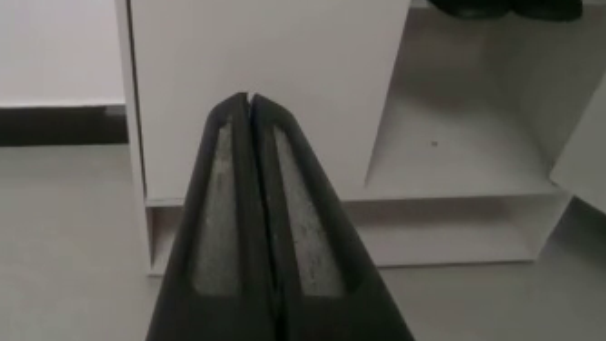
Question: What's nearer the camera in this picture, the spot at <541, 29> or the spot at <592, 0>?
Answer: The spot at <592, 0> is the nearer one.

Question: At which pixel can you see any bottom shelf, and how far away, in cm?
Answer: <441, 142>, 83.2 cm

